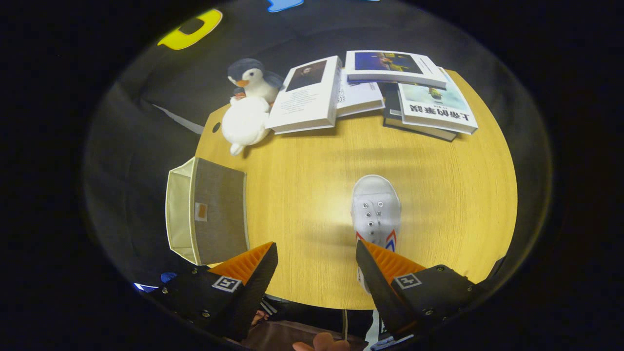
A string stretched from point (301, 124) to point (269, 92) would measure 20.0 cm.
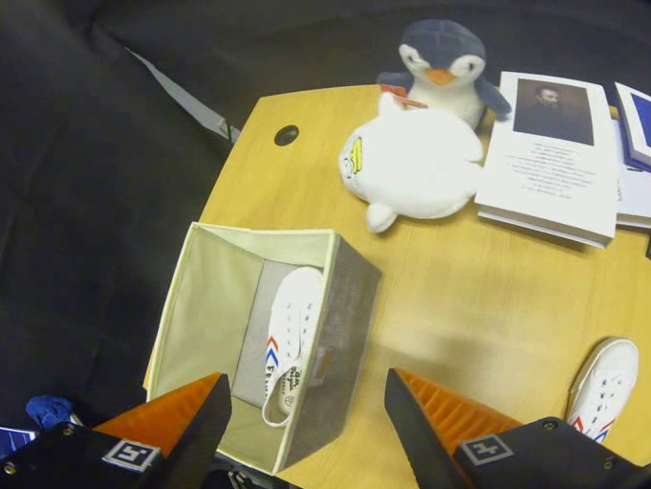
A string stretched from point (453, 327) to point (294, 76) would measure 68.8 cm.
